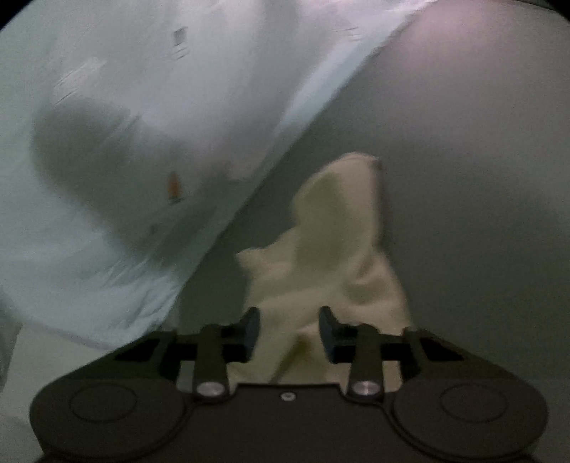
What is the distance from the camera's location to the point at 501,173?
0.15 metres

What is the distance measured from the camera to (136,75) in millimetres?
296

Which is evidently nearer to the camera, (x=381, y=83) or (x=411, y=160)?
(x=411, y=160)

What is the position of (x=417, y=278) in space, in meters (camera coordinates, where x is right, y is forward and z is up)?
(0.099, 0.191, -0.022)

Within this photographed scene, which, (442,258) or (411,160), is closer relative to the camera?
(442,258)

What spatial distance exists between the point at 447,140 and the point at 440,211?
78mm

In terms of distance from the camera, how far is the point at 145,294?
0.63m

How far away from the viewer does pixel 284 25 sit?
0.965 ft

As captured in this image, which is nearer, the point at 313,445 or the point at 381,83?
the point at 313,445

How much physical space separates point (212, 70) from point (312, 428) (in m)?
0.44

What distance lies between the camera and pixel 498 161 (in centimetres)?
15.7

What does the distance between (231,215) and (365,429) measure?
521mm

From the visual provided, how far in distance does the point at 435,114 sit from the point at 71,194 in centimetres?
62.3

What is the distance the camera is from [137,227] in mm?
491

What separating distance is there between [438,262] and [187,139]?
0.41 m

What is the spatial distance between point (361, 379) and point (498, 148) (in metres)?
0.22

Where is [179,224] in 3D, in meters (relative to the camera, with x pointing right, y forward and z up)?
(-0.231, 0.515, 0.054)

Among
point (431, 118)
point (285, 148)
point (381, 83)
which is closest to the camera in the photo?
point (431, 118)

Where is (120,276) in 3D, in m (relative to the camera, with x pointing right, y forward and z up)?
(-0.429, 0.571, -0.066)

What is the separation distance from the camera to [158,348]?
0.07 meters

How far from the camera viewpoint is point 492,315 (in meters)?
0.13

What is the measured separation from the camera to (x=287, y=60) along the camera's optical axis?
340mm

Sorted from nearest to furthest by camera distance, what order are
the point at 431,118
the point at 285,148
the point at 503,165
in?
the point at 503,165
the point at 431,118
the point at 285,148
